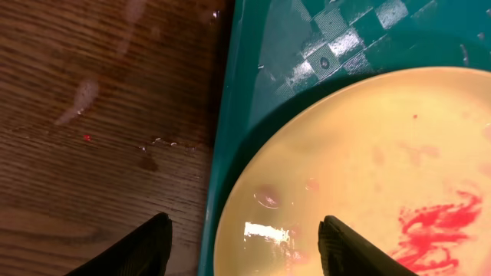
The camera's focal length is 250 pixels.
gripper aim correction toward the turquoise tray located at (261, 69)	right by 0.3 inches and up by 2.0 inches
remaining end effector advance to the turquoise tray located at (261, 69)	2.0 inches
